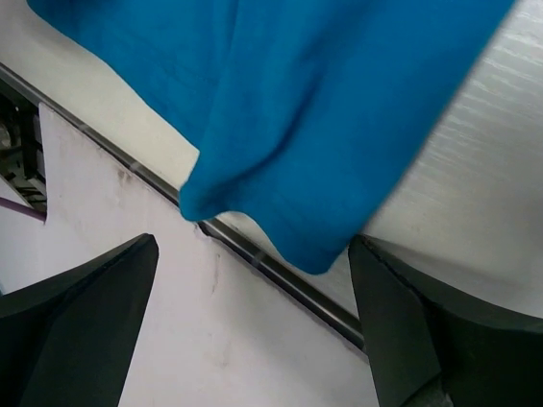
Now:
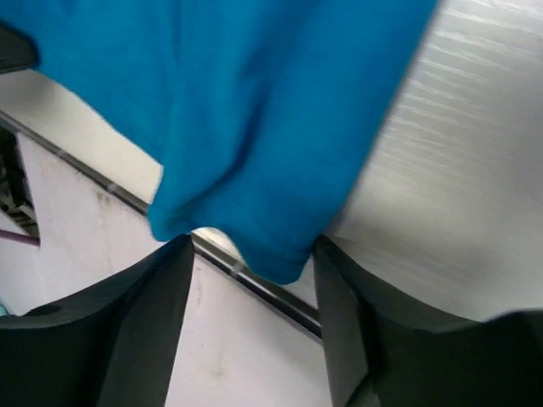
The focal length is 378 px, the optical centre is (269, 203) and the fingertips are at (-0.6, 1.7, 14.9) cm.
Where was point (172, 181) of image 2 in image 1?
[210, 161]
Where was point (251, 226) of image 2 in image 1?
[286, 213]
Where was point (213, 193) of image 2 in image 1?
[250, 178]
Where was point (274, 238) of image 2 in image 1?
[311, 227]
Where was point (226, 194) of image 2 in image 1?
[263, 180]
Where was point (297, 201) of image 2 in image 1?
[335, 192]
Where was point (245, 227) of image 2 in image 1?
[279, 213]
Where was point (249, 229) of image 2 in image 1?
[283, 217]
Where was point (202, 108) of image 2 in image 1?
[249, 92]
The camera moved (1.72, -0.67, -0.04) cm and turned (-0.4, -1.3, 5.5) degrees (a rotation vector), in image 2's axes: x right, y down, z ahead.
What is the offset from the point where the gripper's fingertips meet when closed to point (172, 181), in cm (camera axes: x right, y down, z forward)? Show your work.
Same point in image 1: (210, 161)
Lens distortion: small
Without the rotation = (210, 161) rotated by (0.4, 1.3, -5.5) degrees = (215, 164)
Disparity in x = 215 - 172 = 43 px
Pixels from centre = 215 - 269 = -54 px
Depth = (focal length × move right - pixels from centre × move ahead) / disparity = (378 × 1.72 - (-54) × (-0.04)) / 43 = (650.16 - 2.16) / 43 = 648 / 43 = 15.1 cm
Right of the camera = (x - centre x) × depth / focal length = (172 - 269) × 15.1 / 378 = -3.9 cm
Down from the camera = (y - centre y) × depth / focal length = (181 - 203) × 15.1 / 378 = -0.9 cm
Offset = (right, down, depth) - fingertips = (-3.9, -0.9, 15.1) - (-0.6, 1.7, 14.9) = (-3.3, -2.6, 0.2) cm
Between the fingers? no
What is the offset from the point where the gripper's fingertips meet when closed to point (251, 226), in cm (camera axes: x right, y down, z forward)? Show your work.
Same point in image 1: (286, 213)
Lens distortion: small
Without the rotation = (286, 213) rotated by (0.4, 1.3, -5.5) degrees = (295, 208)
Disparity in x = 295 - 251 = 44 px
Pixels from centre = 295 - 269 = 26 px
Depth = (focal length × move right - pixels from centre × move ahead) / disparity = (378 × 1.72 - 26 × (-0.04)) / 44 = (650.16 - (-1.04)) / 44 = 651.2 / 44 = 14.8 cm
Right of the camera = (x - centre x) × depth / focal length = (251 - 269) × 14.8 / 378 = -0.7 cm
Down from the camera = (y - centre y) × depth / focal length = (226 - 203) × 14.8 / 378 = 0.9 cm
Offset = (right, down, depth) - fingertips = (-0.7, 0.9, 14.8) - (-0.6, 1.7, 14.9) = (-0.1, -0.8, -0.1) cm
Between the fingers? maybe
